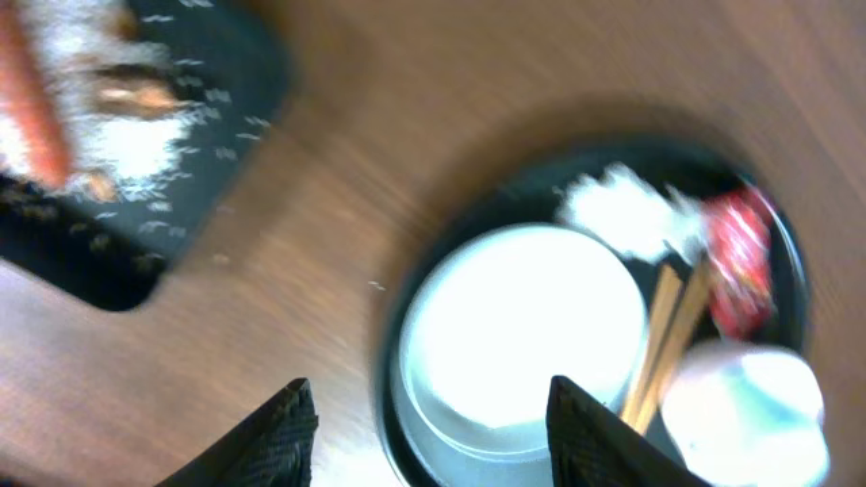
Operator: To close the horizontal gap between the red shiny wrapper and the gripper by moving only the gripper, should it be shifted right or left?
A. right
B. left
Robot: A
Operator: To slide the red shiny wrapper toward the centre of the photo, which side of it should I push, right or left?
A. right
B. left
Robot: A
